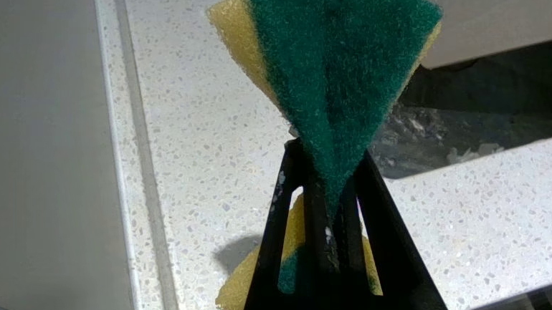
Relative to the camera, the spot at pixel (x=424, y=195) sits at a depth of 32.8 centimetres.
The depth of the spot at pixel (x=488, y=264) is 30.0 centimetres.
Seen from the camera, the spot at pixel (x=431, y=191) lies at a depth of 33.0 centimetres.
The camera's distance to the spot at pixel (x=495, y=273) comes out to 29.7 centimetres.
